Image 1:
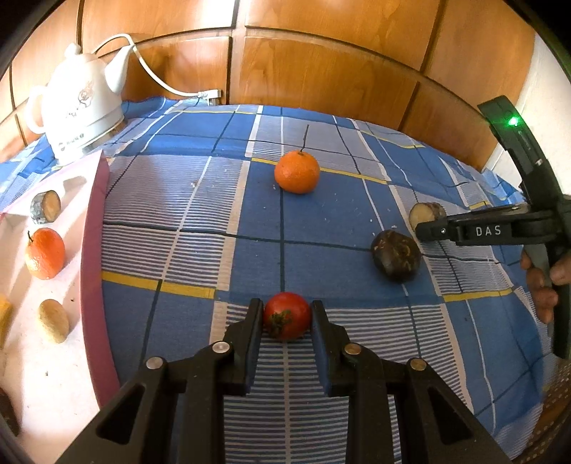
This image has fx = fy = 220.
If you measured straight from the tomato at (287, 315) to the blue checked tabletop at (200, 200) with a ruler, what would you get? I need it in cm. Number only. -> 12.3
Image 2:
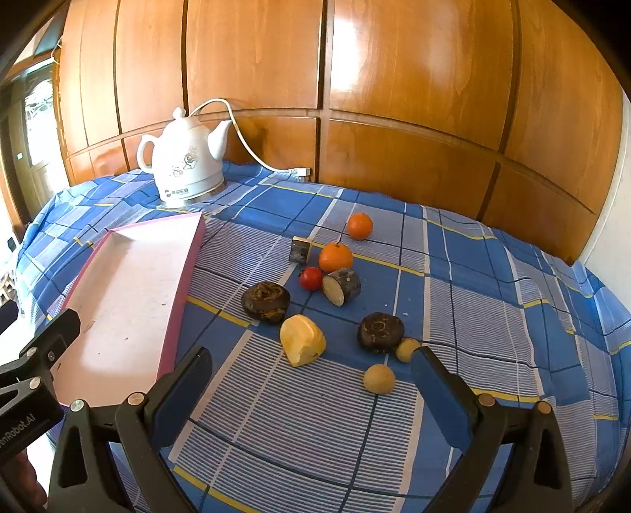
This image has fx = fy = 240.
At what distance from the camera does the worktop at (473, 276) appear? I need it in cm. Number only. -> 29.8
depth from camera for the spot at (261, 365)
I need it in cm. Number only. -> 19.9
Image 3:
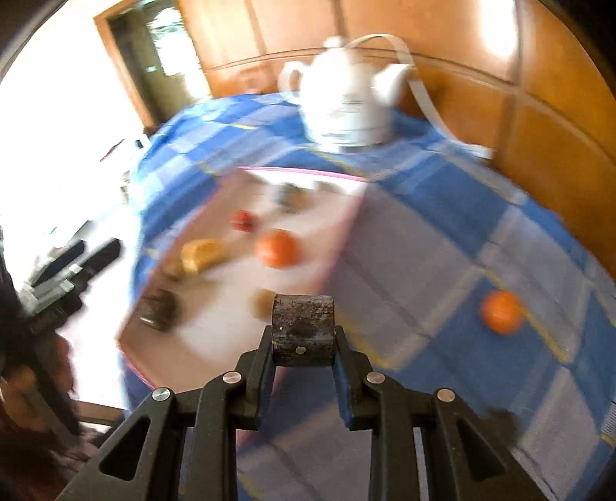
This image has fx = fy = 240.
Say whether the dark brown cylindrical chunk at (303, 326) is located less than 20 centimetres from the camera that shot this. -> yes
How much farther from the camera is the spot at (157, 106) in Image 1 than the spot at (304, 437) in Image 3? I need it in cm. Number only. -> 16.8
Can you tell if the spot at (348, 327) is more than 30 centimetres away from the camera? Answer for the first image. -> no
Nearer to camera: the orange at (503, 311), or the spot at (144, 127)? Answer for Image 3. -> orange at (503, 311)
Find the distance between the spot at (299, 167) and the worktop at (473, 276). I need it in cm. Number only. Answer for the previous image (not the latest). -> 41.9
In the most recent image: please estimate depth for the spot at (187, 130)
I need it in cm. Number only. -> 65.2
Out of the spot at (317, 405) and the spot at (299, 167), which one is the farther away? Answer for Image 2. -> spot at (299, 167)
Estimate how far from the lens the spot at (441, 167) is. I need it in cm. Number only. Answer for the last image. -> 30.3
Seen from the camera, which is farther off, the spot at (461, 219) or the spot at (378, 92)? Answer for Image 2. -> spot at (461, 219)
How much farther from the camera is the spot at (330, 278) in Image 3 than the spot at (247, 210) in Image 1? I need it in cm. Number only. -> 5.9
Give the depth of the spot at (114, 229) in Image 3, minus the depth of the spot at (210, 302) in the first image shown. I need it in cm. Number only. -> 130.5
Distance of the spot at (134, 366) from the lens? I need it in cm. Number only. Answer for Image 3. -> 18.0
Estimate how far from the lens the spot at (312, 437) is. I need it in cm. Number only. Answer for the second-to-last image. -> 15.4
